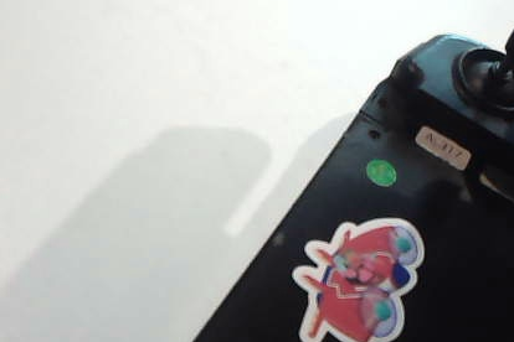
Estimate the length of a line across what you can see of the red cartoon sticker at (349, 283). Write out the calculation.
Actual size: about 3.5 cm
Edge pixels: (297, 283), (415, 283)
Size in the image = 415 - 297 = 118 px
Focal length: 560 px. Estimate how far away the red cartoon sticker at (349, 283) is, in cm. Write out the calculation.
Distance from the camera = focal length * actual size / size in the image = 560 * 3.5 / 118 = 16.6 cm
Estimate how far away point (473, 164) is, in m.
0.192
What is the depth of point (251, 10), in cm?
22.5
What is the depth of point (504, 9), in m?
0.291
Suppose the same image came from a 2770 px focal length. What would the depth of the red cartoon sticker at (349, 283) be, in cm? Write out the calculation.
Distance from the camera = focal length * actual size / size in the image = 2770 * 3.5 / 118 = 82.2 cm
